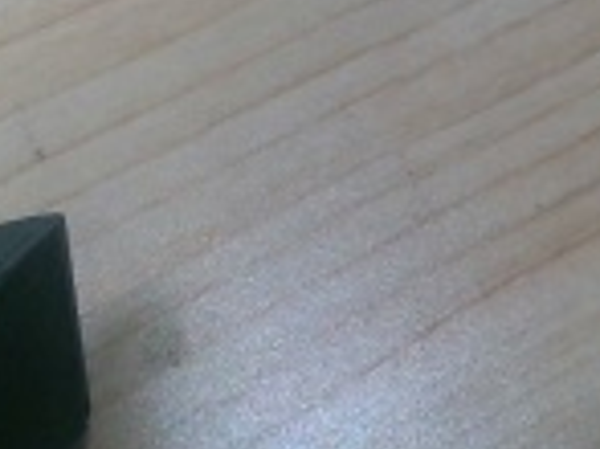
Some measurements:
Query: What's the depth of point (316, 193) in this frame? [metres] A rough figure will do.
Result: approximately 0.11 metres
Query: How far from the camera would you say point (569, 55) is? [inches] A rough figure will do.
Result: approximately 5 inches
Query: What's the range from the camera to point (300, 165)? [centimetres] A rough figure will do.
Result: approximately 11 centimetres
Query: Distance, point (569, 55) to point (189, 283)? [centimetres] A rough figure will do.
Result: approximately 6 centimetres
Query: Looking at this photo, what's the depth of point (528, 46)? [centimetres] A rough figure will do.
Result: approximately 12 centimetres
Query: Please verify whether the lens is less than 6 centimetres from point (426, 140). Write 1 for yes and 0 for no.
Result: 0
